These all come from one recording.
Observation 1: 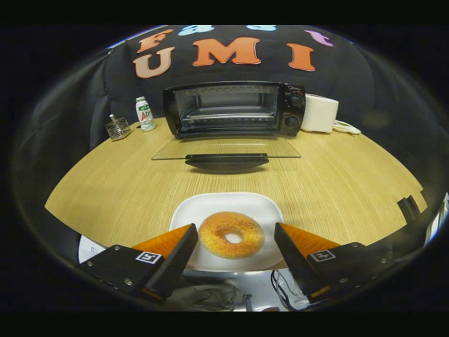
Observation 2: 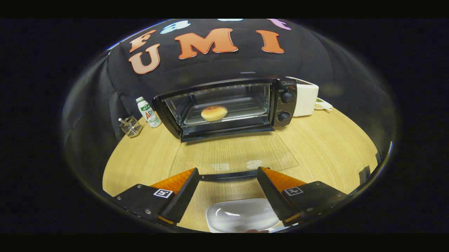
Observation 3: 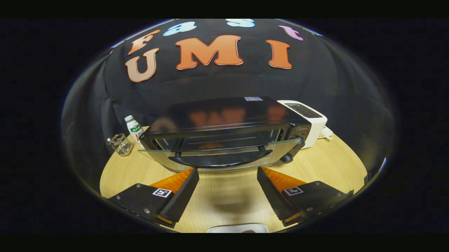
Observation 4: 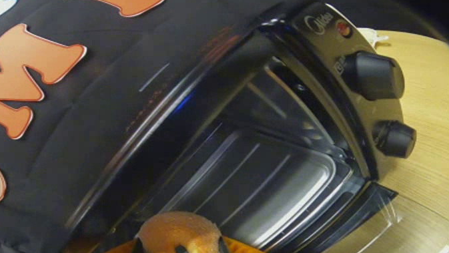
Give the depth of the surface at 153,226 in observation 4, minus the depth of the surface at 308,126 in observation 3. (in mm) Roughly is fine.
-69 mm
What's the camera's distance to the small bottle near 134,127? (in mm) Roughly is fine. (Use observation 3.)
354 mm
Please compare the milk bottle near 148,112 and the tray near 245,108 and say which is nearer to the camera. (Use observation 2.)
the tray
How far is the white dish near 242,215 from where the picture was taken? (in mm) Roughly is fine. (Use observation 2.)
147 mm
